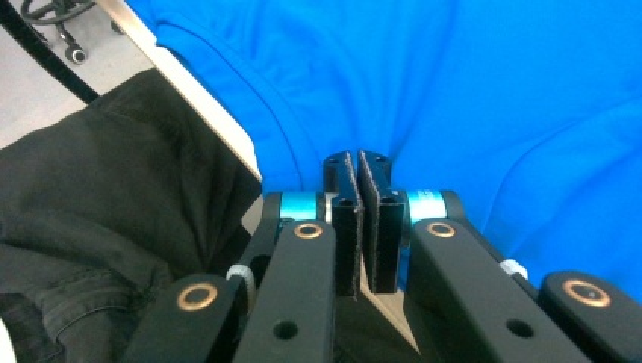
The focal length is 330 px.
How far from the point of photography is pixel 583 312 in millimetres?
53

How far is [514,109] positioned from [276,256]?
0.438ft

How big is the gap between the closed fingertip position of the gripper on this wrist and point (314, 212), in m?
0.024

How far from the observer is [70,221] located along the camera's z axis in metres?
0.285

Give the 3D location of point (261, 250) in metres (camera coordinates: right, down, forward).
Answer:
(-0.014, 0.016, 0.077)

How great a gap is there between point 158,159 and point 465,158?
0.306 m

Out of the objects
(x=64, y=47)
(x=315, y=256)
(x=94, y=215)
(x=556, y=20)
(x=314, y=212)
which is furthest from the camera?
(x=64, y=47)

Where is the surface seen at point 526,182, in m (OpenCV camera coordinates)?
(0.085, 0.001, 0.136)

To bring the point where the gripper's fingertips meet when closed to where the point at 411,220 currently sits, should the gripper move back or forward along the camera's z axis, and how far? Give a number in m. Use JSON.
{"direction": "back", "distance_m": 0.025}

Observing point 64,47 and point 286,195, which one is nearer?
point 286,195

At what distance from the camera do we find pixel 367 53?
170 mm

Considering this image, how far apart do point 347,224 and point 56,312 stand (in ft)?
0.835

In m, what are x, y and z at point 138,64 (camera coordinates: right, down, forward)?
(-0.596, -0.383, 1.071)

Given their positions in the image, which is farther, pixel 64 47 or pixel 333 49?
pixel 64 47

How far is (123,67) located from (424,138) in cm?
119.8

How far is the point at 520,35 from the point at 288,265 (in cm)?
15.8

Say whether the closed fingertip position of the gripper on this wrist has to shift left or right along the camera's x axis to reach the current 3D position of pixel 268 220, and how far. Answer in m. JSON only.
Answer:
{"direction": "left", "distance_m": 0.023}

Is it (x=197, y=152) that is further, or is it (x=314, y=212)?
(x=197, y=152)

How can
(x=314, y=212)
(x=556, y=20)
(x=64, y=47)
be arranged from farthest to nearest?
(x=64, y=47) > (x=556, y=20) > (x=314, y=212)

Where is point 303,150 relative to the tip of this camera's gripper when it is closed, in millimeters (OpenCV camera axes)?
(-17, -21, 44)

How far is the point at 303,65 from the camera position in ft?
0.564

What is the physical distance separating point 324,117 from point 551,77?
0.337 ft

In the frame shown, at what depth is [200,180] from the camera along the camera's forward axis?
1.184ft

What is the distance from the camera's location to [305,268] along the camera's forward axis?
0.206 feet

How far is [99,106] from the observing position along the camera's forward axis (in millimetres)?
363

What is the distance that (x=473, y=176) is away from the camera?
146mm

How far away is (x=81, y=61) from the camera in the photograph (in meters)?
1.055
